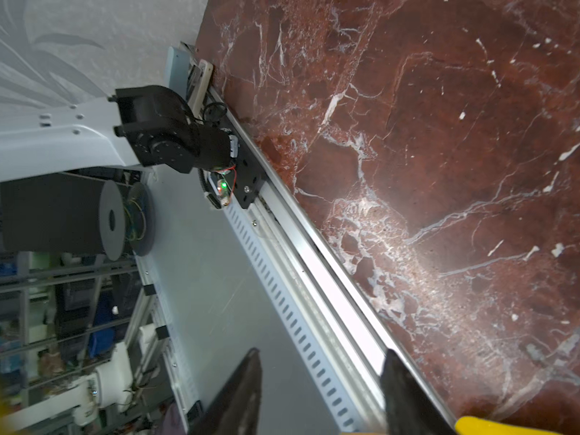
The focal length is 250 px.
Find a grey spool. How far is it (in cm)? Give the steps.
Location: (111, 212)
Edge pixels: (112, 181), (112, 260)
Size in the image = 260 − 181 = 79 px
Actual size ≈ 19.9 cm
Depth = focal length × actual size / size in the image = 250 × 19.9 / 79 = 63.0 cm
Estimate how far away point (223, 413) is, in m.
0.064
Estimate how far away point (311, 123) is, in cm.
31.1
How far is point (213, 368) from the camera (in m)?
0.469
